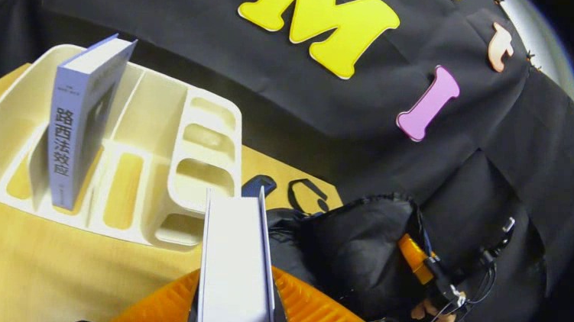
Q: The white book at pixel (235, 307): less than 20 cm from camera? Write 1 for yes and 0 for no.
A: 1
Q: How far does the schoolbag at pixel (363, 253) lie from the point of view of this shot? [centimetres]
A: 40.4 cm
Q: For this image, determine the depth of pixel (193, 68). [centimetres]
A: 49.4 cm
Q: What distance is pixel (69, 188) from the camera at? [centimetres]
A: 20.4 cm
Q: What distance is pixel (321, 148) from the camera at? [centimetres]
A: 73.9 cm
